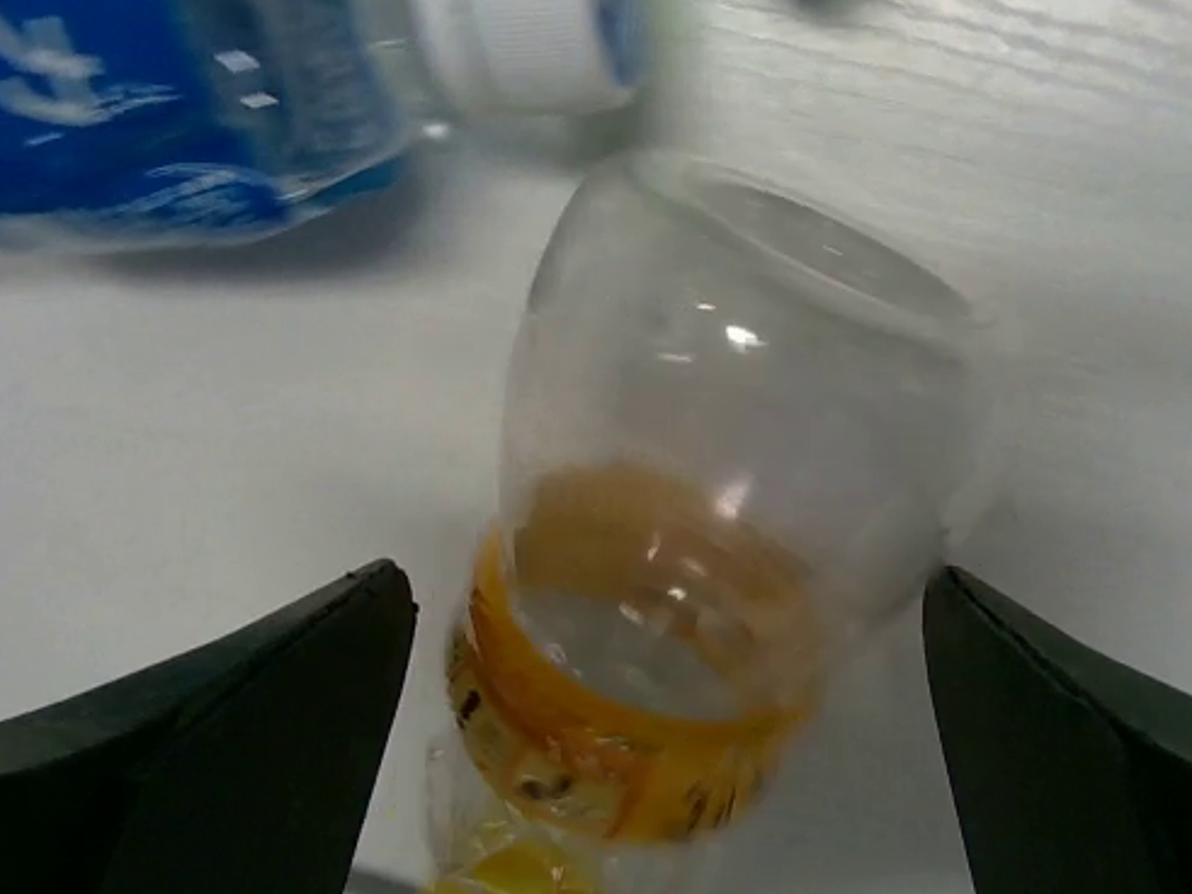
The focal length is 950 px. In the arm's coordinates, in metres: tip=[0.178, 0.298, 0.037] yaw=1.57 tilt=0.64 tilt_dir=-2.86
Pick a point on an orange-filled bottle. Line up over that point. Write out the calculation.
Orange-filled bottle: pixel (751, 426)
Spot straight below the gripper: (697, 542)
Gap right in the image ≈ 0.012 m
Gap up in the image ≈ 0.025 m
Image right, in the arm's axes = (cos(yaw), sin(yaw)) = (cos(1.57), sin(1.57)) = (0.001, 1.000)
Image up, in the arm's axes = (-sin(yaw), cos(yaw)) = (-1.000, 0.001)
Move = gap right · image right + gap up · image up = 0.012 · (0.001, 1.000) + 0.025 · (-1.000, 0.001) = (-0.025, 0.012) m
Goal = tip + move = (0.178, 0.298) + (-0.025, 0.012) = (0.153, 0.310) m
Distance to move = √((-0.025)² + 0.012²) = 0.028 m
Lined up to begin with (within 0.02 m)? 0.028 ≥ 0.02, so no
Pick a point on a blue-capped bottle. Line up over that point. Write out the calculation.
Blue-capped bottle: pixel (180, 66)
Spot straight below the gripper: (697, 542)
Gap right in the image ≈ -0.048 m
Gap up in the image ≈ 0.072 m
Image right, in the arm's axes = (cos(yaw), sin(yaw)) = (cos(1.57), sin(1.57)) = (0.001, 1.000)
Image up, in the arm's axes = (-sin(yaw), cos(yaw)) = (-1.000, 0.001)
Move = gap right · image right + gap up · image up = -0.048 · (0.001, 1.000) + 0.072 · (-1.000, 0.001) = (-0.072, -0.048) m
Goal = tip + move = (0.178, 0.298) + (-0.072, -0.048) = (0.106, 0.250) m
Distance to move = √((-0.072)² + (-0.048)²) = 0.087 m
Lined up to begin with (within 0.02 m)? 0.087 ≥ 0.02, so no
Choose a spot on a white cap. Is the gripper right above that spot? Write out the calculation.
White cap: pixel (525, 6)
Spot straight below the gripper: (697, 542)
Gap right in the image ≈ -0.012 m
Gap up in the image ≈ 0.080 m
Image right, in the arm's axes = (cos(yaw), sin(yaw)) = (cos(1.57), sin(1.57)) = (0.001, 1.000)
Image up, in the arm's axes = (-sin(yaw), cos(yaw)) = (-1.000, 0.001)
Move = gap right · image right + gap up · image up = -0.012 · (0.001, 1.000) + 0.080 · (-1.000, 0.001) = (-0.080, -0.012) m
Goal = tip + move = (0.178, 0.298) + (-0.080, -0.012) = (0.098, 0.286) m
Distance to move = √((-0.080)² + (-0.012)²) = 0.081 m
Lined up (within 0.02 m)? 0.081 ≥ 0.02, so no
